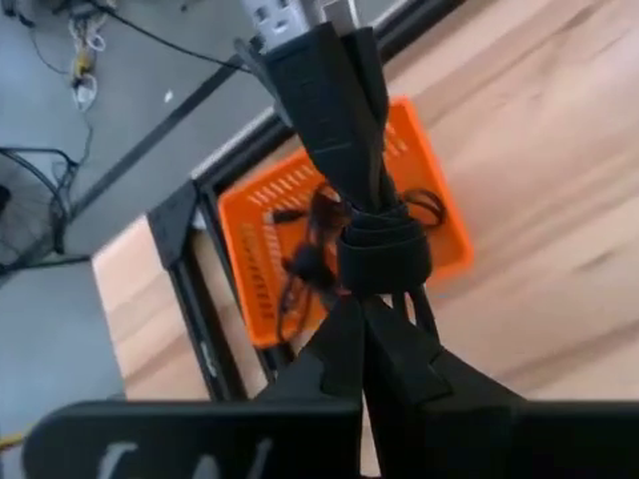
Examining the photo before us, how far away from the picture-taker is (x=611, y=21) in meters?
0.268

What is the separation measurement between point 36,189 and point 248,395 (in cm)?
189.4

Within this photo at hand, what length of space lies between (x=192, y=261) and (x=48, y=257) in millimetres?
1771

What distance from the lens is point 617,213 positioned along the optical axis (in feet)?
0.817

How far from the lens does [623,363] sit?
23.5 centimetres

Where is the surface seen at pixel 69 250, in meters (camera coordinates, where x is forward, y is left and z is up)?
(1.845, 1.070, -0.049)

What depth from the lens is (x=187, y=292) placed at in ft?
1.218

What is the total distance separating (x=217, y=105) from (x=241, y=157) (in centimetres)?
131.2

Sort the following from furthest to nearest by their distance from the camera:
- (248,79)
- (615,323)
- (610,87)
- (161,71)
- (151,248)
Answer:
(161,71), (248,79), (151,248), (610,87), (615,323)

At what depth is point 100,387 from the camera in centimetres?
161.2

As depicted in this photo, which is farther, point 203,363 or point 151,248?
point 151,248

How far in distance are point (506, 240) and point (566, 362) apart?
0.080m

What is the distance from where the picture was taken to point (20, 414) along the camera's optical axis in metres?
1.830

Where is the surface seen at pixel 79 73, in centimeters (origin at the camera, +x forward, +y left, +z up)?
(201.0, 112.1, 77.3)

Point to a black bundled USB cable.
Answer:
[346, 159]

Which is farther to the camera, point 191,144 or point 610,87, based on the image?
point 191,144

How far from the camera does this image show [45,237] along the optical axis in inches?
69.58

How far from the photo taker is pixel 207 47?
1.655 meters
